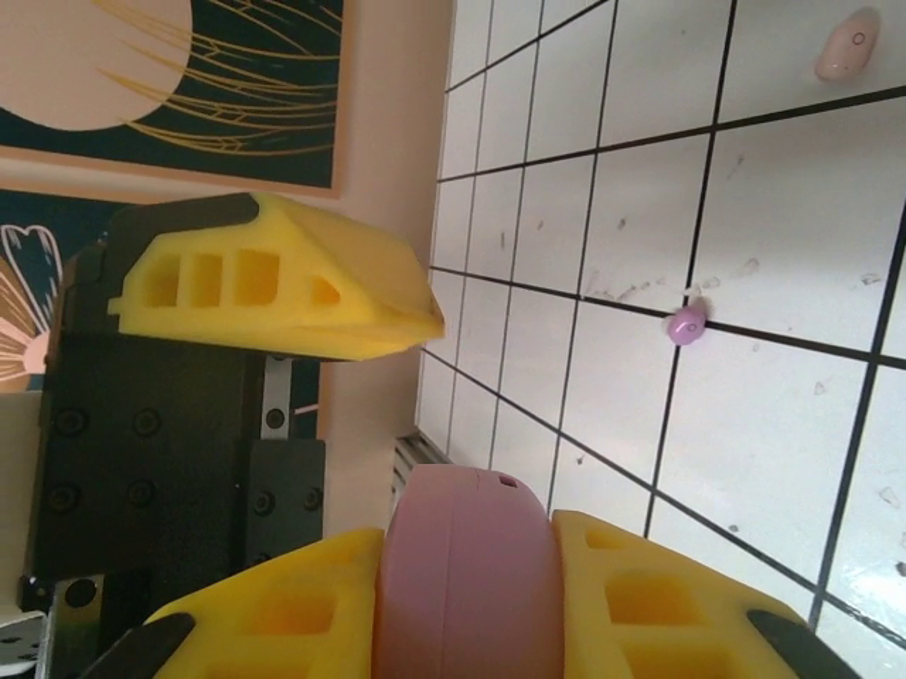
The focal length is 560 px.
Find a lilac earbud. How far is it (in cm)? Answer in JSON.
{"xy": [687, 326], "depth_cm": 28.7}
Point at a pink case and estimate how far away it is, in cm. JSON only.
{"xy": [470, 580], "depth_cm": 7.0}
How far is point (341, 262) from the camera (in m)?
0.091
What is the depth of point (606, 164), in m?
0.368
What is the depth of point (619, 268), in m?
0.354
